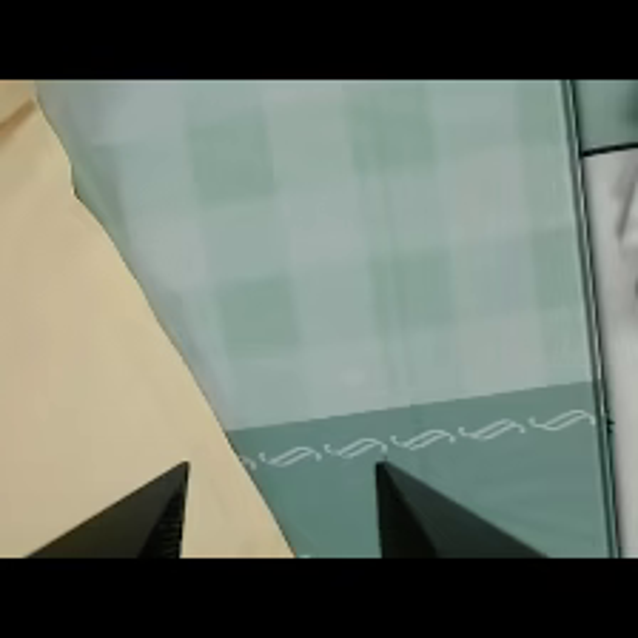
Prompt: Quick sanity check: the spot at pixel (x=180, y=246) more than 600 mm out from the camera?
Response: no

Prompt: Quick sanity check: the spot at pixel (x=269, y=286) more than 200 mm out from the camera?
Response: yes

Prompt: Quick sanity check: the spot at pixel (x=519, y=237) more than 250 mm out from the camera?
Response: yes

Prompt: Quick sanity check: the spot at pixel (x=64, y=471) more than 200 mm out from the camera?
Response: yes

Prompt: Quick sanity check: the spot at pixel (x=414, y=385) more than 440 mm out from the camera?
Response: no

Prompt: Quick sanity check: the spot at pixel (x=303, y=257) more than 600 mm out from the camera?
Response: no

